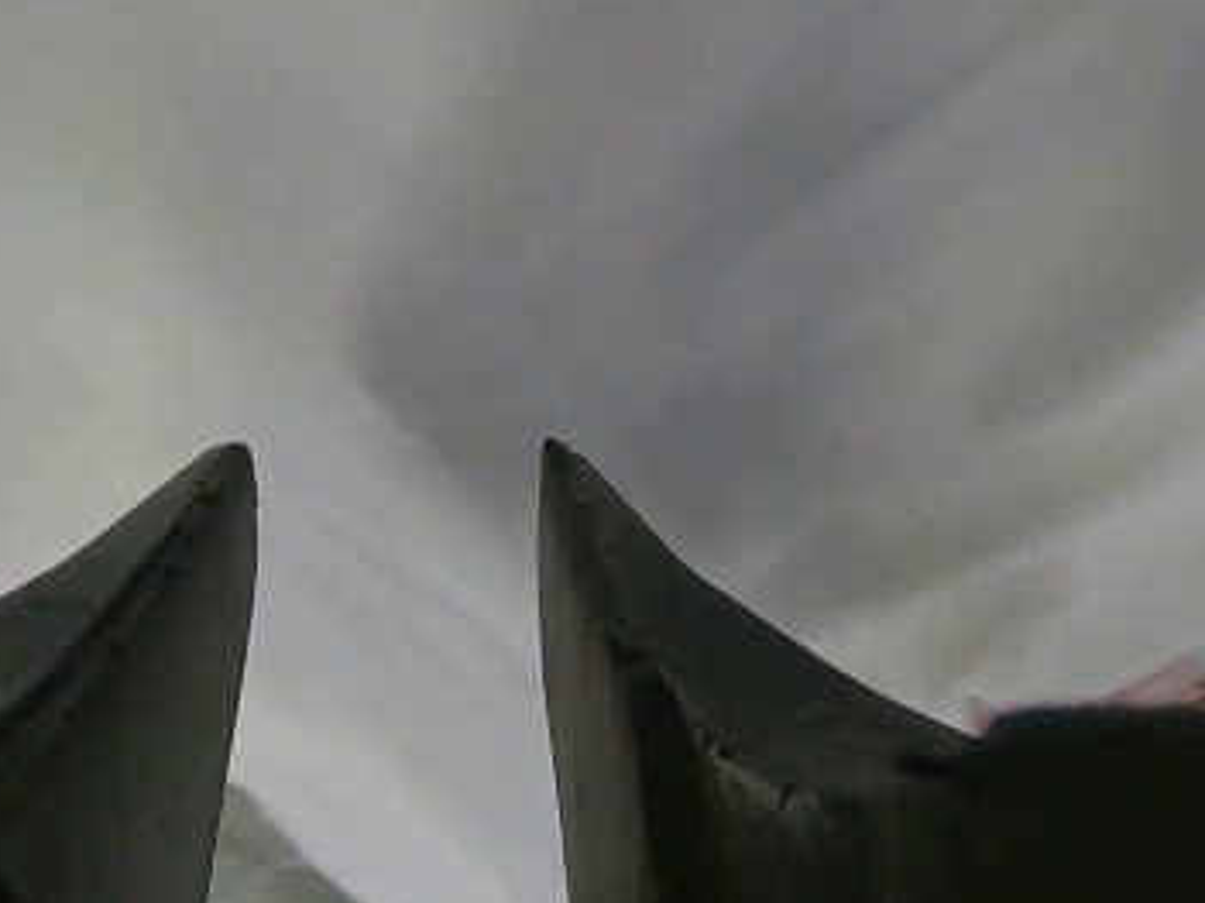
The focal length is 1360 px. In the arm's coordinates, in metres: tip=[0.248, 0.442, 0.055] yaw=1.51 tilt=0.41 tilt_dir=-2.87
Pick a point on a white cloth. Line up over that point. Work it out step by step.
White cloth: at (829, 8)
Spot straight below the gripper: (437, 332)
Error right in the image ≈ 0.044 m
Error up in the image ≈ 0.045 m
Image right, in the arm's axes = (cos(yaw), sin(yaw)) = (cos(1.51), sin(1.51)) = (0.061, 0.998)
Image up, in the arm's axes = (-sin(yaw), cos(yaw)) = (-0.998, 0.061)
Move = error right × image right + error up × image up = 0.044 × (0.061, 0.998) + 0.045 × (-0.998, 0.061) = (-0.042, 0.047) m
New position = tip + move = (0.248, 0.442) + (-0.042, 0.047) = (0.206, 0.489) m
Distance to move = √((-0.042)² + 0.047²) = 0.063 m
Lined up before moving (within 0.02 m)? 0.063 ≥ 0.02, so no
